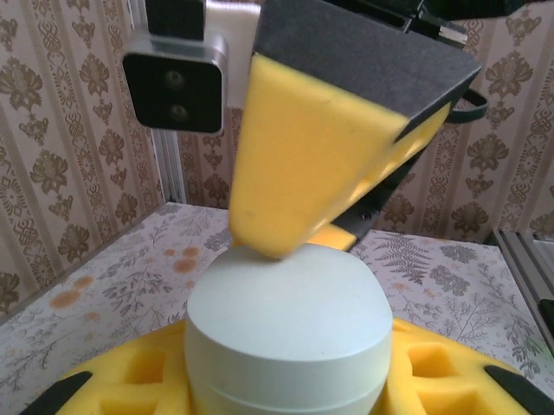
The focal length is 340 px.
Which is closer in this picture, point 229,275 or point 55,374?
point 229,275

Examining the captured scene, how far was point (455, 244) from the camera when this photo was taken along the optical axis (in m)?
0.625

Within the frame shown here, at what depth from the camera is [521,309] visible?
0.475m

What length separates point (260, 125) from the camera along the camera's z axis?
6.8 cm

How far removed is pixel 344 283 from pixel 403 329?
20 millimetres

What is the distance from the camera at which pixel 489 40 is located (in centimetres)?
54.0

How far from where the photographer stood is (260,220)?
72 mm

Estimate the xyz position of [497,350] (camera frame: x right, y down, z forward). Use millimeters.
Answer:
(270, 178, 415)

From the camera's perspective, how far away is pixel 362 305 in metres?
0.063

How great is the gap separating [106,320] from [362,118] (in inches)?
20.04

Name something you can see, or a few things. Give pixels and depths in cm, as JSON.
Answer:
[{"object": "charging case", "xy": [286, 333], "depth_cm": 5.3}]

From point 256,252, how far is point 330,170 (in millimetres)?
27

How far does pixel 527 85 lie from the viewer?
1.805 ft

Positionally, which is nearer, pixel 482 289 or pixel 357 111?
pixel 357 111

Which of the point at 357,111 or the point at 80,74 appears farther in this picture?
the point at 80,74

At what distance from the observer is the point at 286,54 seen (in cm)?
7.0

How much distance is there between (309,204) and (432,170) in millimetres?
658

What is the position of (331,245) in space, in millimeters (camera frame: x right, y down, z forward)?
(21, 16, 141)
